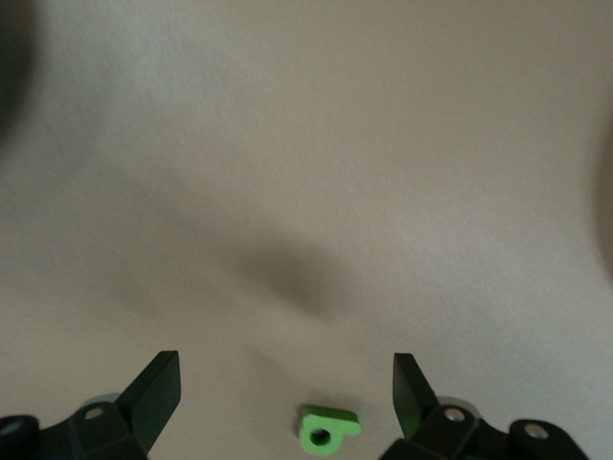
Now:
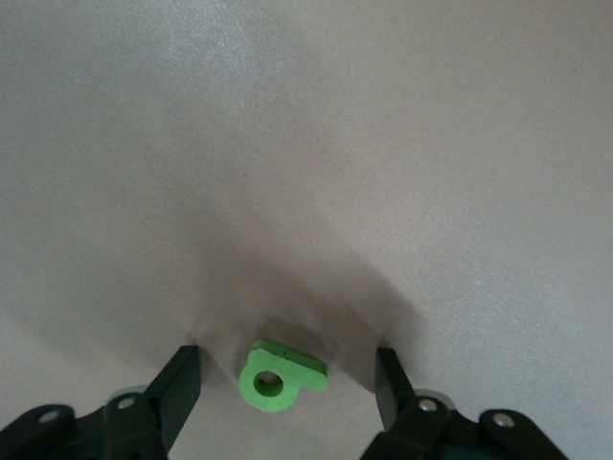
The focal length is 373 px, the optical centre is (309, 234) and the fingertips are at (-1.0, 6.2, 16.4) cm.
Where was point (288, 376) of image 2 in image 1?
[333, 429]
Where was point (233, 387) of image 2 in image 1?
[294, 443]
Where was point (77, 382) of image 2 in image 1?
out of view
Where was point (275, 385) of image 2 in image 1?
[325, 437]
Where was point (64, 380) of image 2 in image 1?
out of view
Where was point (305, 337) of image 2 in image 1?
[339, 399]
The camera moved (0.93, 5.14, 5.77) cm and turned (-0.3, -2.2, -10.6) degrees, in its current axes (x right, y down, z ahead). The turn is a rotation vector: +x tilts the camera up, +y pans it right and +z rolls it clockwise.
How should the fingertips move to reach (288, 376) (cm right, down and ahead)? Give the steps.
Same point in image 1: (333, 429)
Lens distortion: small
Without the rotation = (333, 429) rotated by (0.3, 2.2, 10.6) degrees = (311, 429)
Disparity in y = 429 - 376 = 53 px
Pixels from centre = 429 - 234 = 195 px
Depth = (focal length · move down - pixels from centre · move ahead) / disparity = (373 · 5.14 - 195 · 5.77) / 53 = (1917.22 - 1125.15) / 53 = 792.07 / 53 = 14.9 cm
Right of the camera = (x - centre x) · depth / focal length = (288 - 309) · 14.9 / 373 = -0.8 cm
Down from the camera = (y - centre y) · depth / focal length = (376 - 234) · 14.9 / 373 = 5.7 cm
From the fingertips = (right, down, depth) - fingertips = (-0.8, 5.7, 14.9) - (-1.0, 6.2, 16.4) = (0.2, -0.5, -1.5) cm
Between the fingers? yes
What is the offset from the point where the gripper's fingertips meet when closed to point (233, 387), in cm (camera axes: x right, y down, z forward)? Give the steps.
Same point in image 1: (294, 443)
Lens distortion: small
Without the rotation = (294, 443) rotated by (0.3, 2.2, 10.6) degrees = (270, 435)
Disparity in y = 435 - 387 = 48 px
Pixels from centre = 435 - 234 = 201 px
Depth = (focal length · move down - pixels from centre · move ahead) / disparity = (373 · 5.14 - 201 · 5.77) / 48 = (1917.22 - 1159.77) / 48 = 757.45 / 48 = 15.8 cm
Right of the camera = (x - centre x) · depth / focal length = (233 - 309) · 15.8 / 373 = -3.2 cm
Down from the camera = (y - centre y) · depth / focal length = (387 - 234) · 15.8 / 373 = 6.5 cm
From the fingertips = (right, down, depth) - fingertips = (-3.2, 6.5, 15.8) - (-1.0, 6.2, 16.4) = (-2.2, 0.3, -0.6) cm
Between the fingers? maybe
